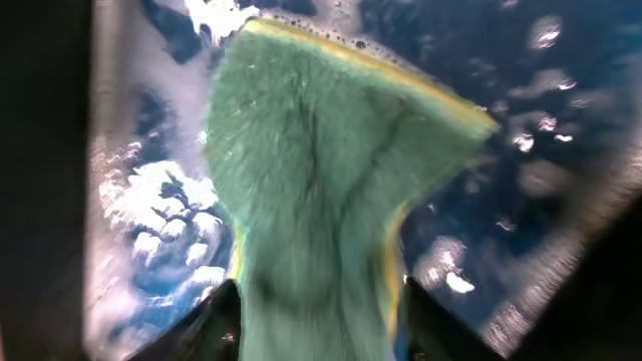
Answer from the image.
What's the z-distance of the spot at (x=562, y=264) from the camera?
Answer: 4.6 inches.
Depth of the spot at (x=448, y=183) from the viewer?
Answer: 4.2 inches.
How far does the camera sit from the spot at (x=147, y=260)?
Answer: 5.1 inches.
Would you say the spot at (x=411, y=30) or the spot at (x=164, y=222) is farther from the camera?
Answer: The spot at (x=164, y=222).
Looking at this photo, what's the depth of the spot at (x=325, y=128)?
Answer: 3.9 inches.
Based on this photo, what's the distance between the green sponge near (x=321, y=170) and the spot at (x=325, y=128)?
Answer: 0.5 inches.
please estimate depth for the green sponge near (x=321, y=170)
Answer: 4.0 inches.
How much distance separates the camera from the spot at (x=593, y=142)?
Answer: 3.9 inches.
